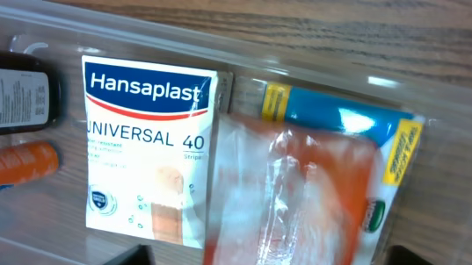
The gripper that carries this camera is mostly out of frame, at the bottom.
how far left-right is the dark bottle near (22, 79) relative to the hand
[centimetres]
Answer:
15.2 centimetres to the left
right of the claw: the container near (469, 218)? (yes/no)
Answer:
yes
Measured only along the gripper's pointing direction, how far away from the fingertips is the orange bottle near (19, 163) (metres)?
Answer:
0.102 metres
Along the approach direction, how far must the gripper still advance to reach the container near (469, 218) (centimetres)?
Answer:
7.7 centimetres
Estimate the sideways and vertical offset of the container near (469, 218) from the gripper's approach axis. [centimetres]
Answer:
13.1 centimetres to the right / 3.9 centimetres down
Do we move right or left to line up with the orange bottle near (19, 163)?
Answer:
left
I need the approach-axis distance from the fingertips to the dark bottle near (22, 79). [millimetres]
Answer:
108 millimetres
